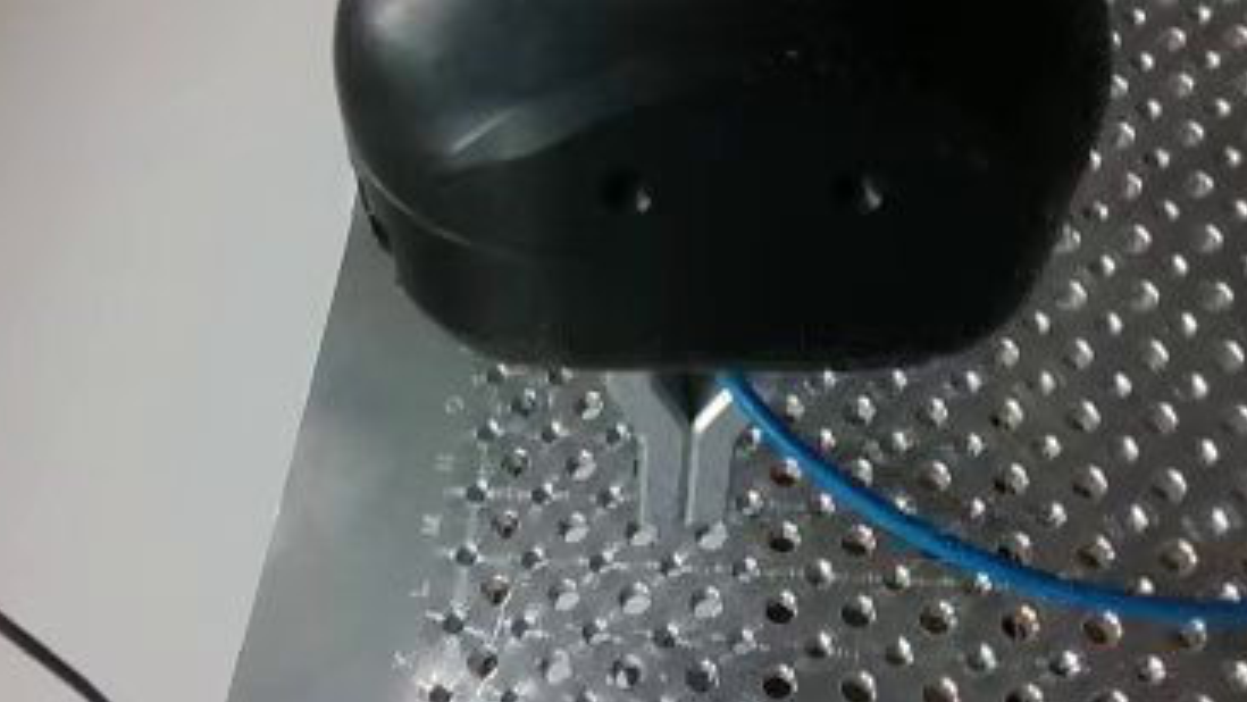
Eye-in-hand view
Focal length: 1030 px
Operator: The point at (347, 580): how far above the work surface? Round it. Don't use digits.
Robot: zero inches
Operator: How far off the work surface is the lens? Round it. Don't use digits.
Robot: eleven inches
